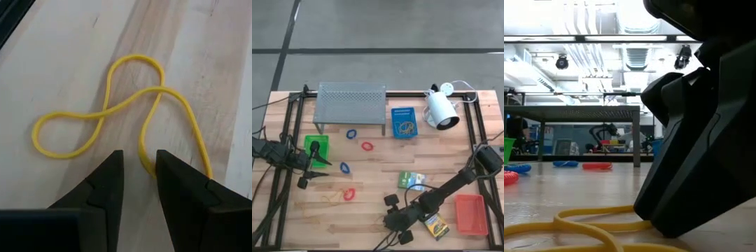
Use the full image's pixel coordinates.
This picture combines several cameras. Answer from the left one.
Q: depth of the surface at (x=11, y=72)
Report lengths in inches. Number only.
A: 4.9
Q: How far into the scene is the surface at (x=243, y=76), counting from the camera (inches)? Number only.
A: 5.0
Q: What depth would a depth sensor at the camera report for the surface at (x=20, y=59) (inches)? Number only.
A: 5.0
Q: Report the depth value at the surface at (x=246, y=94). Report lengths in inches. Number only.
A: 4.8
